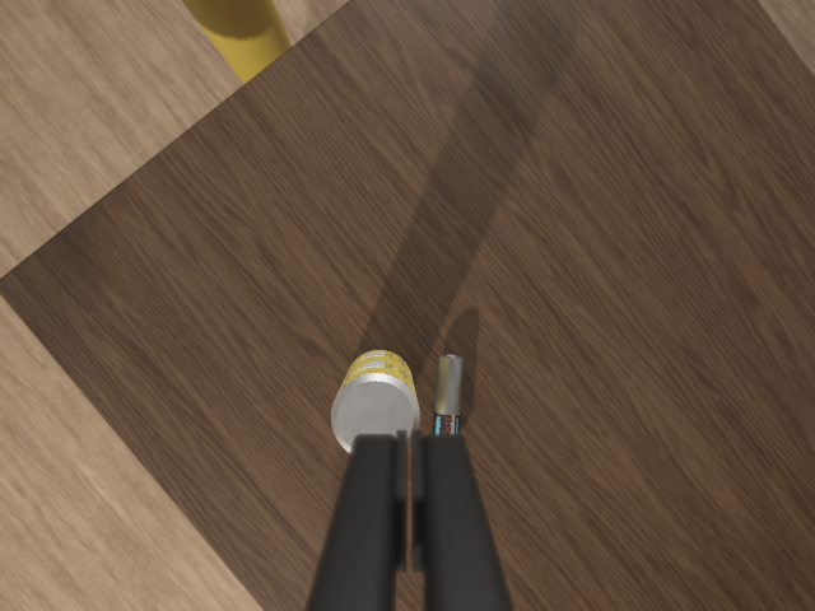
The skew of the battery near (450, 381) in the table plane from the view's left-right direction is 86°.
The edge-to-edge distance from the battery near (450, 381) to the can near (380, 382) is 1.8 cm.
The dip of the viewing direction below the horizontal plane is 87°.
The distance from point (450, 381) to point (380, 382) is 12.6 cm.
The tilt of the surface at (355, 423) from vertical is 90°.
